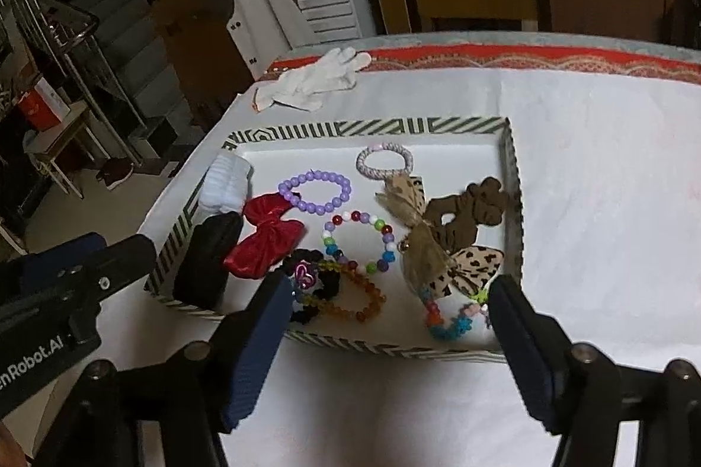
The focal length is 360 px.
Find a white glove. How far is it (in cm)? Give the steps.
Position in the image: (299, 88)
Edges: (258, 111), (370, 57)
Apparent span = √((370 − 258)² + (111 − 57)²) = 124 px
Physical span ≈ 18.9 cm
Distance from the camera = focal length × physical span / apparent span = 360 × 18.9 / 124 = 54.9 cm
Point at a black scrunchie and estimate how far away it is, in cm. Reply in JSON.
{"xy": [329, 278], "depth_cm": 29.3}
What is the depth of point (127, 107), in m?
1.892
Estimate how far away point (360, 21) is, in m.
1.116
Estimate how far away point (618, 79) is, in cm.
40.8
